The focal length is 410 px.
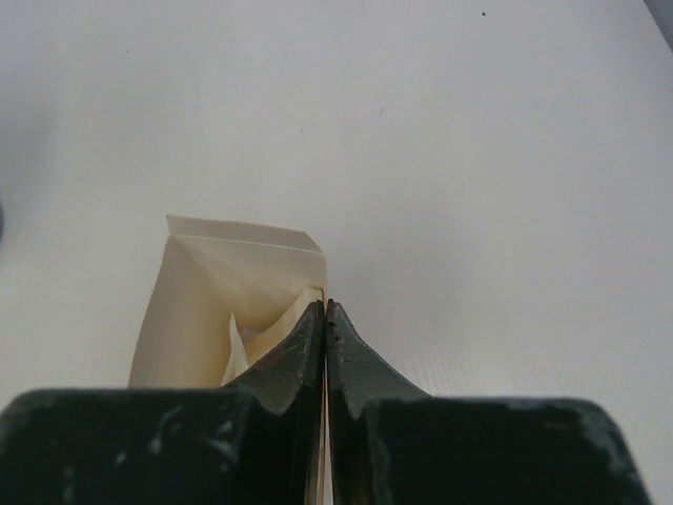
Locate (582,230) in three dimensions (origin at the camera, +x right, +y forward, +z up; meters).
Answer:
(0.161, 0.268, 0.016)

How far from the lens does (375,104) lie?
0.30 m

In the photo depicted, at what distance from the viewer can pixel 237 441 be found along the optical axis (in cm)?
3.2

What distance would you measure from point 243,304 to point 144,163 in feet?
0.48

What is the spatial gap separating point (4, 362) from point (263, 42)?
0.933ft

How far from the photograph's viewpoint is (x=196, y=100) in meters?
0.31

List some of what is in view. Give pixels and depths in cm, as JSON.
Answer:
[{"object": "cream filter", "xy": [211, 296], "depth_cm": 21.5}]

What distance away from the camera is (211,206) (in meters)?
0.28

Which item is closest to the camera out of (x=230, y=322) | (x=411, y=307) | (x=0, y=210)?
(x=230, y=322)

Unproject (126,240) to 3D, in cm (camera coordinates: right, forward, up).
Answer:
(-13.9, 27.2, 1.0)

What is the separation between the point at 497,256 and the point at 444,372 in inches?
3.25

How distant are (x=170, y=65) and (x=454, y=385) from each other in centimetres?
30.8

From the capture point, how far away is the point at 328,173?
11.22 inches

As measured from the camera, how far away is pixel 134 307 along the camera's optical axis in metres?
0.26

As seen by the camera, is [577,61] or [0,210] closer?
[0,210]

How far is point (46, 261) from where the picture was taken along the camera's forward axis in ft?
0.88

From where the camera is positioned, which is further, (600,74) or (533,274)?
(600,74)

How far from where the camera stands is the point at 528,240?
0.27 metres
